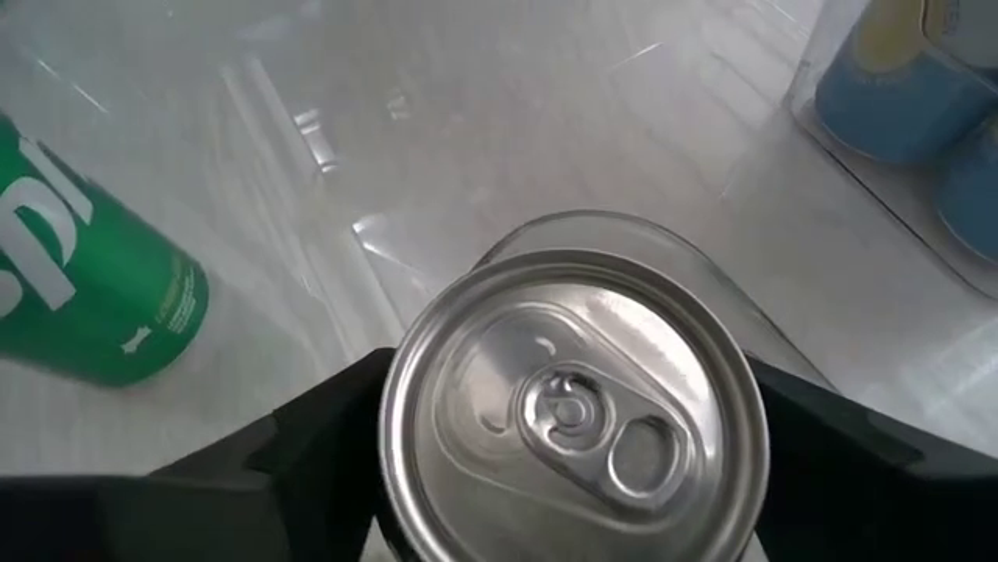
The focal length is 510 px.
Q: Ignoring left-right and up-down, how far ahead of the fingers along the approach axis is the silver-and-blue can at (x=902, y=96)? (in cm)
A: 11.4
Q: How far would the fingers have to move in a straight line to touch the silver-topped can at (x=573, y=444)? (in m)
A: 0.032
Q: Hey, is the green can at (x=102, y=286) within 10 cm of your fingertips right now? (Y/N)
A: N
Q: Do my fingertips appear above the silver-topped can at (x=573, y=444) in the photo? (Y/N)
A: Y
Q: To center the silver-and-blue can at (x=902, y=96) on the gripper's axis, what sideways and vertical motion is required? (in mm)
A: right by 144, up by 55
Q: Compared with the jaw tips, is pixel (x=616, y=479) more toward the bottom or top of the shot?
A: bottom
